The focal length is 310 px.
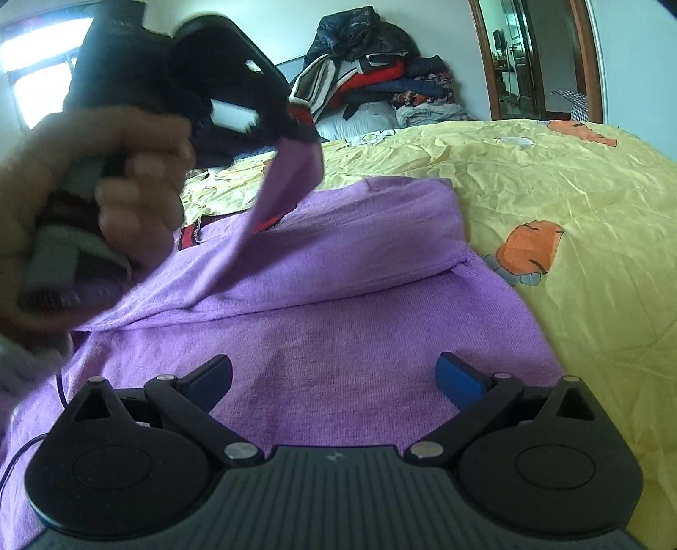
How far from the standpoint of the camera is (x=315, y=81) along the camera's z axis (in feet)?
5.182

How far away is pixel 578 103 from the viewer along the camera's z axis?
1.014m

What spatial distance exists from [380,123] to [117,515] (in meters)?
1.970

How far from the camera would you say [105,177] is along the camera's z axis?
0.283ft

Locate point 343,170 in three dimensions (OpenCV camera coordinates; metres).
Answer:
(0.007, -0.175, 0.457)

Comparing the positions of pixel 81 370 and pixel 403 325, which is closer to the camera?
pixel 403 325

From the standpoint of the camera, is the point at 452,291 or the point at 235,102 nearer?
the point at 235,102

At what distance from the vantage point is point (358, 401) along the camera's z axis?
143mm

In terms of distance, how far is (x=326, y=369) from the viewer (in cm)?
16.5

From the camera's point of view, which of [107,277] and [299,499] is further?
[107,277]

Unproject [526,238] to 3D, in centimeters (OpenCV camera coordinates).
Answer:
(13.7, -3.5, 20.2)

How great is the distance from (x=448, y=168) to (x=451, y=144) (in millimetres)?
111

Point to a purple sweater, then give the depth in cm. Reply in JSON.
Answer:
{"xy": [347, 321], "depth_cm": 19.0}

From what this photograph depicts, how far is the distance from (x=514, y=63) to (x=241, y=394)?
4.253 m

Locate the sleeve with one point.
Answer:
(275, 199)

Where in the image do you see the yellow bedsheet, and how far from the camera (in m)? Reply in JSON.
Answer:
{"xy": [571, 186], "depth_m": 0.246}

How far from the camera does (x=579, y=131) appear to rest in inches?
15.26

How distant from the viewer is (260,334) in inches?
7.90

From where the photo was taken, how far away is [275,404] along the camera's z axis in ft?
0.502

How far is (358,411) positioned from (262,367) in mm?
66
